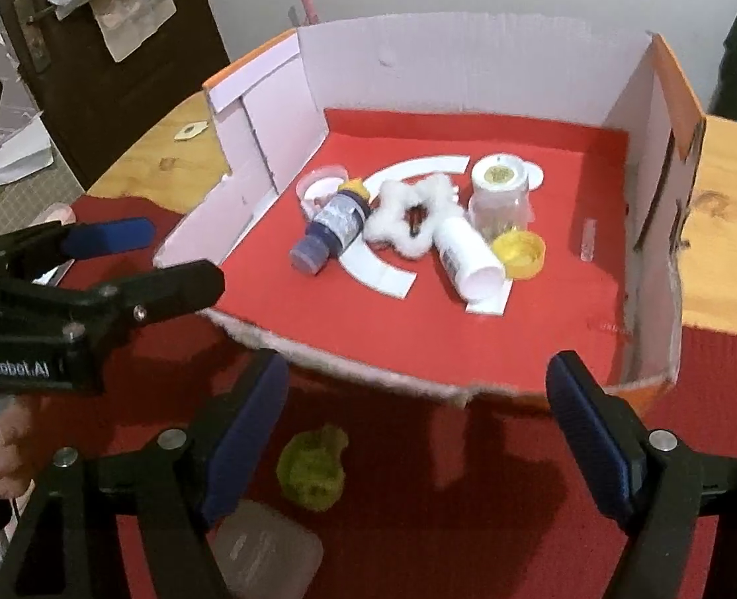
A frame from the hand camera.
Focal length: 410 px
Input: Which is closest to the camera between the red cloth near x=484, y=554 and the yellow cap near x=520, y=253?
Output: the red cloth
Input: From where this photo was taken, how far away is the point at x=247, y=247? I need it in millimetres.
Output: ~282 millimetres
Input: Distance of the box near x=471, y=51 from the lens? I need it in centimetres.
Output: ~24.1 centimetres
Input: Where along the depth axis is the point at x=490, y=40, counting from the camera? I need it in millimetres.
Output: ~228 millimetres
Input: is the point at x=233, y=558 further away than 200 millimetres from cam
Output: no
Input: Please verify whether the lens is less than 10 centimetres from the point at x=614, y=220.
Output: no
